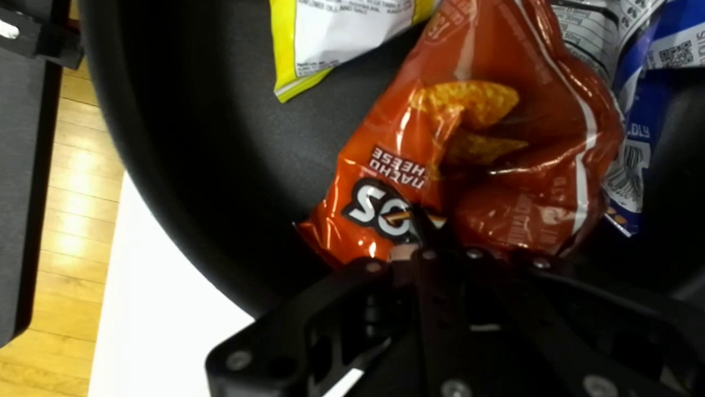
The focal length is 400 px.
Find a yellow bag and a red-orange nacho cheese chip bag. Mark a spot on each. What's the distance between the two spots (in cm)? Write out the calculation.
Yellow bag: at (326, 31), depth ≈ 15.5 cm
Red-orange nacho cheese chip bag: at (486, 139), depth ≈ 14.8 cm
Difference in the image plane ≈ 7.3 cm
Depth difference = 15.5 - 14.8 = 0.7 cm
Total distance = √(difference in the image plane² + depth difference²) = √(7.3² + 0.7²) = 7.3 cm
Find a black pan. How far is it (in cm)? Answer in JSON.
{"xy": [228, 152], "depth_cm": 18.8}
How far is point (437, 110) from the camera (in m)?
0.141
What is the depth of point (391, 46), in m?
0.189
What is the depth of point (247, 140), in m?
0.191
